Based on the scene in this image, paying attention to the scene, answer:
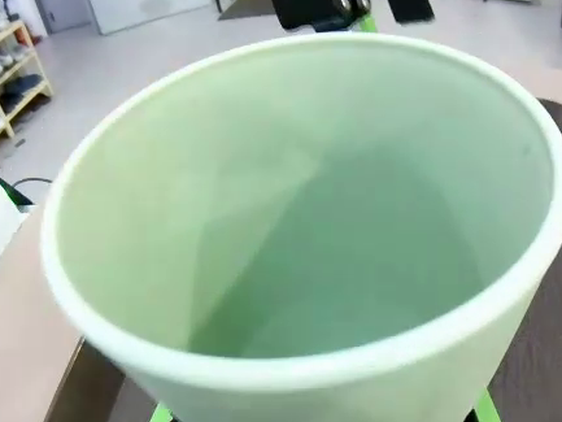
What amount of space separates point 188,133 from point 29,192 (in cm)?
228.3

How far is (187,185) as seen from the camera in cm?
10.6

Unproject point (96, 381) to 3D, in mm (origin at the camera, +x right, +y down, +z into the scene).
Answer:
(-97, 85, 220)

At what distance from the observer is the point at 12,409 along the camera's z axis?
0.763ft

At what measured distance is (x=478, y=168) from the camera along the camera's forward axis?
0.09 metres

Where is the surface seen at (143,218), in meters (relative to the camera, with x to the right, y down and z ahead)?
(-0.029, 0.001, 0.098)

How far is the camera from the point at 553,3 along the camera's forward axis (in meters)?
2.86

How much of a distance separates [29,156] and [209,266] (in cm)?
261.6

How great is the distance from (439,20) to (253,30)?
1.20 m

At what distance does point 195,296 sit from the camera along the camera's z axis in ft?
0.38

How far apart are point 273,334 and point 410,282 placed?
4.5 cm

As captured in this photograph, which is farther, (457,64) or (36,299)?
(36,299)

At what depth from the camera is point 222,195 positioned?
0.11 meters

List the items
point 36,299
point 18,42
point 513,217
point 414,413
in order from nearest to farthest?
point 414,413
point 513,217
point 36,299
point 18,42

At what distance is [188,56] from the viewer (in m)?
2.82

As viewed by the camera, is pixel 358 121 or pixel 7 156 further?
pixel 7 156

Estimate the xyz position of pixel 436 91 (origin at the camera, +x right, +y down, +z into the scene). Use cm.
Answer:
(3.2, -2.6, 9.3)

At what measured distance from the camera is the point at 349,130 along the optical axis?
0.357ft

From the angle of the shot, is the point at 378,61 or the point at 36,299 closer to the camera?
the point at 378,61

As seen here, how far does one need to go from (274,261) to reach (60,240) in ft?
0.23

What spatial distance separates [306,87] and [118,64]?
328.6 centimetres

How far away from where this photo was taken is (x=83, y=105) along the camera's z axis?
2.64 metres

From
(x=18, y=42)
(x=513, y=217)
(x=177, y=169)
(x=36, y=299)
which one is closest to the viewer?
(x=513, y=217)
